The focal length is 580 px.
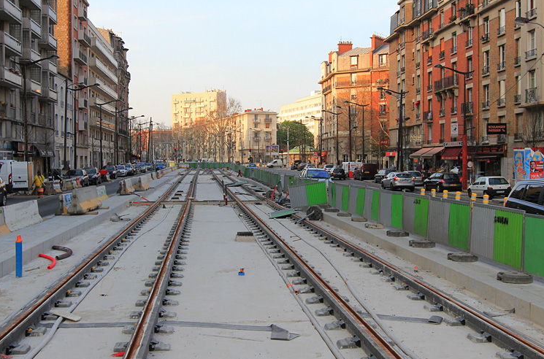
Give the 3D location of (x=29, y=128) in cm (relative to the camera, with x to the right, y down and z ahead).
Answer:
(-2266, -481, 5492)

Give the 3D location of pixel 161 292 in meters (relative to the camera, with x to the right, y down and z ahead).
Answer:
(-1.71, 1.77, 9.11)

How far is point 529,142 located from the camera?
42.8 metres

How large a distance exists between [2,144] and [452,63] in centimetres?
4235

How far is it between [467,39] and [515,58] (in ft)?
30.3

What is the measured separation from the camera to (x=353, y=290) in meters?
9.62

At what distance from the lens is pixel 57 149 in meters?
67.4

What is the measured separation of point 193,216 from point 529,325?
710 inches

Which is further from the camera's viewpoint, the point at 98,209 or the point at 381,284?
the point at 98,209

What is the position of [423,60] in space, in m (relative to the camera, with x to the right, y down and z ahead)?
(17.12, -13.52, 65.88)

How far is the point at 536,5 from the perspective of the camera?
42.4 m

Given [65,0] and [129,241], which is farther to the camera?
[65,0]

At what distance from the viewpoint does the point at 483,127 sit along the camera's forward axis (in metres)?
52.1

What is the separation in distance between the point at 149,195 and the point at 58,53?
4156 cm

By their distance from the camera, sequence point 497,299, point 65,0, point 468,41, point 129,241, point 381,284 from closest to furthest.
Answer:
point 497,299 < point 381,284 < point 129,241 < point 468,41 < point 65,0

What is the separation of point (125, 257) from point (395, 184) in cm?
3229

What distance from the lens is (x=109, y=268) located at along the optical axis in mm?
12003

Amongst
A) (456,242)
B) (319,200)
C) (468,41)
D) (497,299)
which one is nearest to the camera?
(497,299)

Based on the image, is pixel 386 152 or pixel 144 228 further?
pixel 386 152

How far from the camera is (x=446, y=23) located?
5930 centimetres

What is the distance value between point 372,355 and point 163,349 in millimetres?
2302

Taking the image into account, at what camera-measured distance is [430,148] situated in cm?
6245

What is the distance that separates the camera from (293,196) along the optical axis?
26239mm
